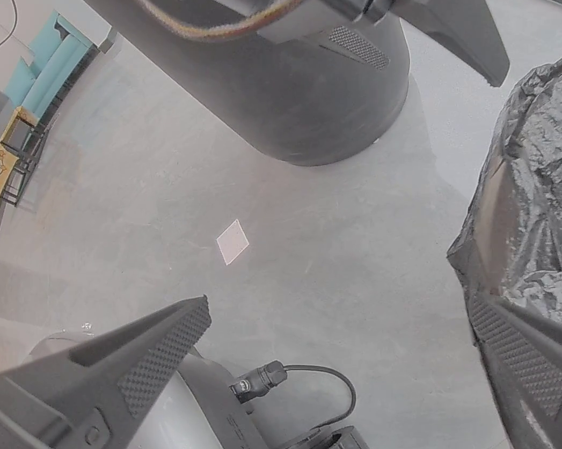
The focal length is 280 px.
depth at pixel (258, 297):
43.6 centimetres
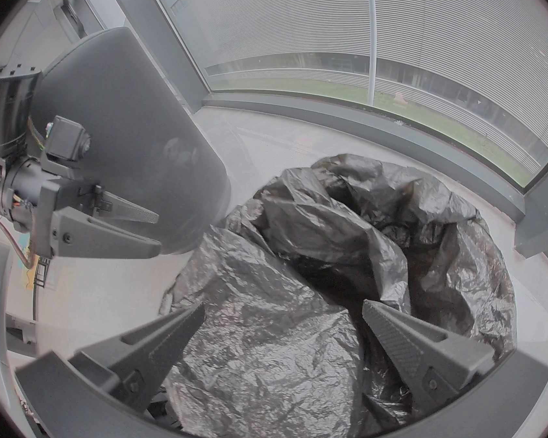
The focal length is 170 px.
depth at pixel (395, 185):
7.9 centimetres
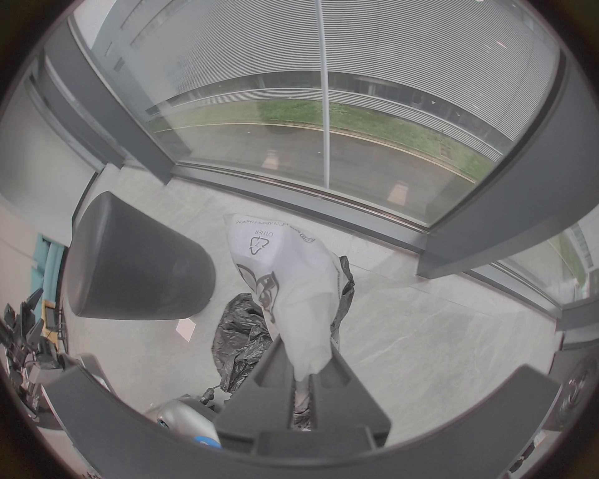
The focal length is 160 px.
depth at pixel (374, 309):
48.6 centimetres
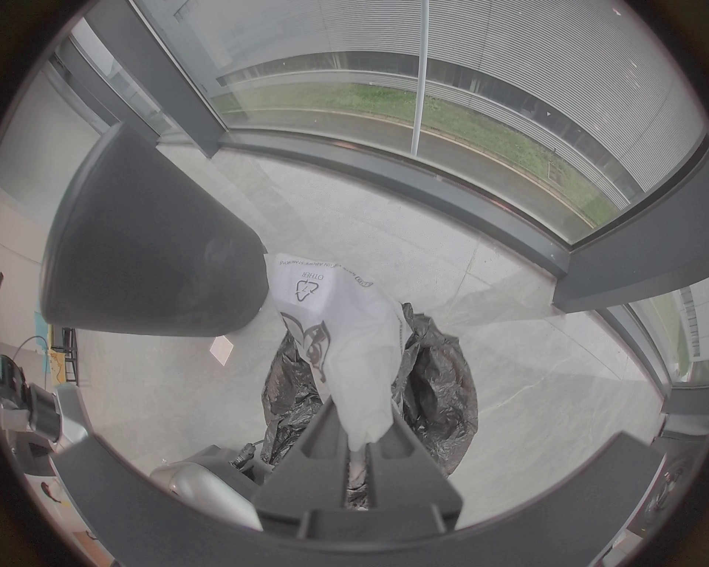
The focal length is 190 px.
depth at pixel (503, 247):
41.6 centimetres
